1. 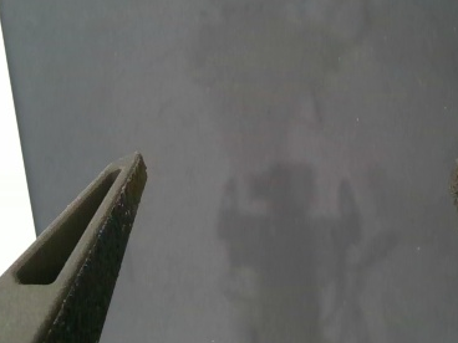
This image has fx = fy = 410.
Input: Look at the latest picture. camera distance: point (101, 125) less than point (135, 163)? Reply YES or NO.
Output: NO
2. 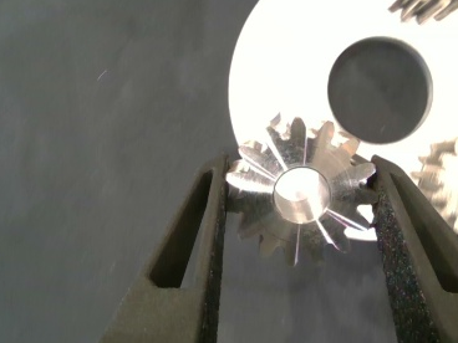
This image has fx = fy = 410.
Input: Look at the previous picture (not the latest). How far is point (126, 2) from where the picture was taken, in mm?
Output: 389 millimeters
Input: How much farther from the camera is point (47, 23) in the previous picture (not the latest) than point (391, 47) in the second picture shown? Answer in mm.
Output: 212 millimeters
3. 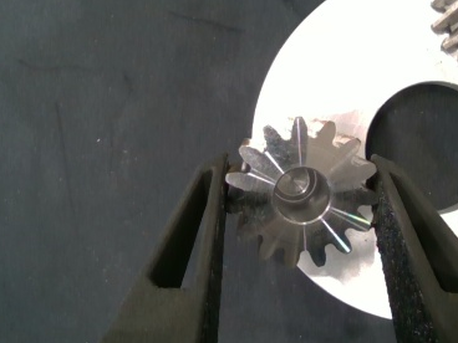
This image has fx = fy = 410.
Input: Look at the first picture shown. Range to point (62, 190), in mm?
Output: 409 millimeters
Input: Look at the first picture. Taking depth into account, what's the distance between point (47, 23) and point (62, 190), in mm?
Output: 161 millimeters
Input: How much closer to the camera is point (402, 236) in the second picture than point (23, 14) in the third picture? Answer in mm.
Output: 84 millimeters
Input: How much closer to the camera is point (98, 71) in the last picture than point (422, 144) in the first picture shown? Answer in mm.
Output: 187 millimeters
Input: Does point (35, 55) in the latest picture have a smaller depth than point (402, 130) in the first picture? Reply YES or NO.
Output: YES
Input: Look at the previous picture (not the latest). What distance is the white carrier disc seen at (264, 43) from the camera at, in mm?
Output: 188 millimeters
